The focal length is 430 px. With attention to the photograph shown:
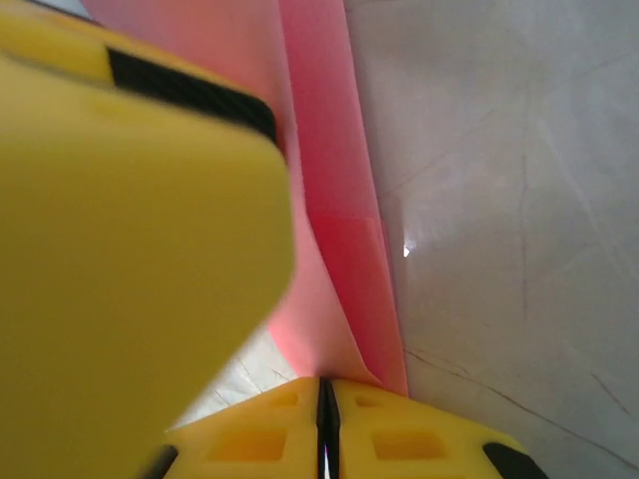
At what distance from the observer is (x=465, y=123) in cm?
5.9

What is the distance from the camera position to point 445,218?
0.213 feet

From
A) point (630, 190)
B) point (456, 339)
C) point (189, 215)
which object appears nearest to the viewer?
point (189, 215)

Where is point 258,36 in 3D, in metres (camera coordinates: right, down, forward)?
(-0.010, -0.035, 0.073)

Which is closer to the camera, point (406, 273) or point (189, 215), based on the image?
point (189, 215)

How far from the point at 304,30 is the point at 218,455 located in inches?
2.64

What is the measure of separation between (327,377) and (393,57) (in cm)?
6.2

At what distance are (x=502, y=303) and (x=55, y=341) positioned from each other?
0.192 ft

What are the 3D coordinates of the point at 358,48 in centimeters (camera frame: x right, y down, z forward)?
(0.6, -2.9, 6.5)

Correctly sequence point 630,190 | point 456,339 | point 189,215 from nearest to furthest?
point 189,215
point 630,190
point 456,339

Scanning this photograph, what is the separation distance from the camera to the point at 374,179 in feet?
0.230

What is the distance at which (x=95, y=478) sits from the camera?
2.7cm

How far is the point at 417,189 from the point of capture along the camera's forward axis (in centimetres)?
6.6

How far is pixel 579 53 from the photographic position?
4.8cm

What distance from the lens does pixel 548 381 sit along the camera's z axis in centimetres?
6.3

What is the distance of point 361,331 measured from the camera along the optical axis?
0.265 ft

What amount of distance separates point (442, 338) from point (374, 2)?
53 millimetres

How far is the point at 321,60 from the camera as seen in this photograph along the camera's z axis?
2.69 inches

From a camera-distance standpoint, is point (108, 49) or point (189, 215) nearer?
point (189, 215)

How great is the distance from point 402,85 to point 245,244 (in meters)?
0.041

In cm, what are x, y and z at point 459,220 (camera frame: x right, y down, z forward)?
(2.1, -0.3, 6.4)

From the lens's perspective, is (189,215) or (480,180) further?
(480,180)
